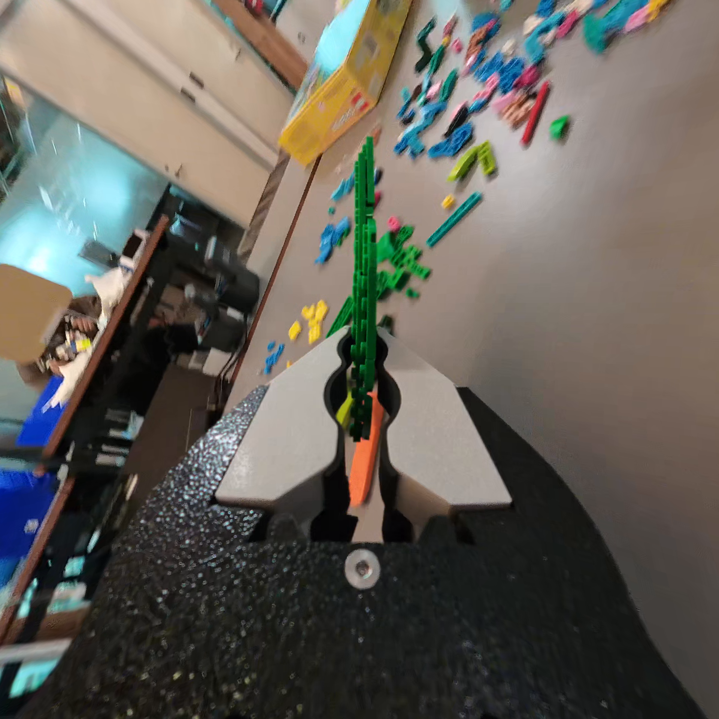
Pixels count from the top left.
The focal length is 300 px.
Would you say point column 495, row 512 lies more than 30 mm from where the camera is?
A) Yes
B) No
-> A
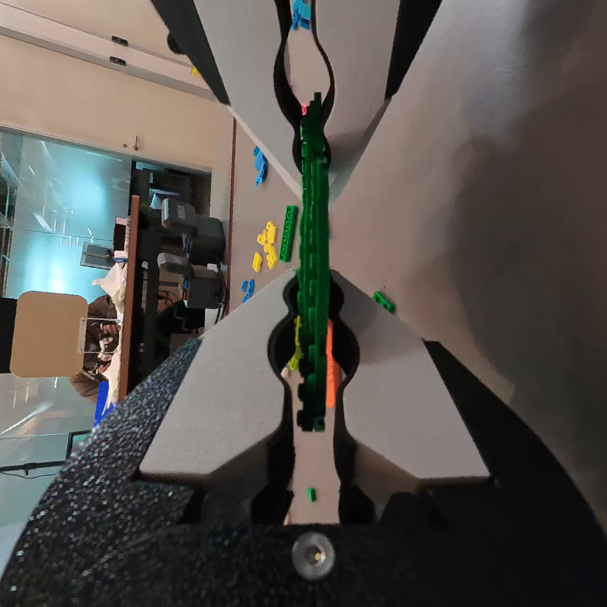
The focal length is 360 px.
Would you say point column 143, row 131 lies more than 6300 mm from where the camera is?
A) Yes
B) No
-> B
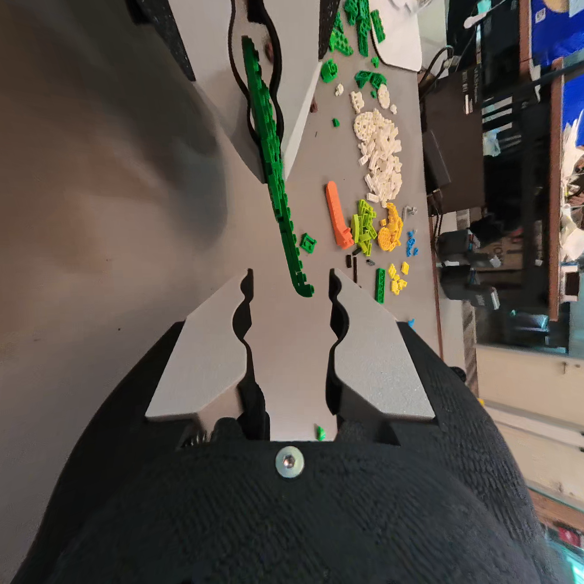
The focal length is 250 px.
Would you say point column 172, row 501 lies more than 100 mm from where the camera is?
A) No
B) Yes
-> A
